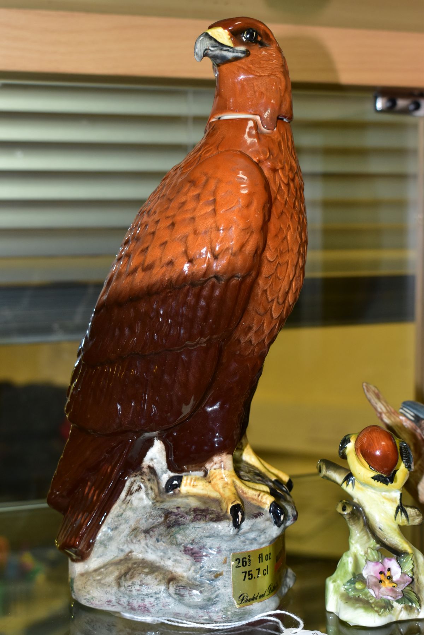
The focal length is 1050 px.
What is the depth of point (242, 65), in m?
0.464
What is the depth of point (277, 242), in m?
0.453
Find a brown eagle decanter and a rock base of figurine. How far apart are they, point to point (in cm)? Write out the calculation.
Brown eagle decanter: at (190, 368), depth ≈ 45.2 cm
Rock base of figurine: at (172, 555), depth ≈ 45.8 cm
Gap in the image plane ≈ 8.2 cm
Depth gap = 45.8 - 45.2 = 0.6 cm
Distance = √(gap in the image plane² + depth gap²) = √(8.2² + 0.6²) = 8.2 cm
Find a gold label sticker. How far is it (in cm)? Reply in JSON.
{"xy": [257, 573], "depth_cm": 45.8}
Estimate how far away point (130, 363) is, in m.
0.463
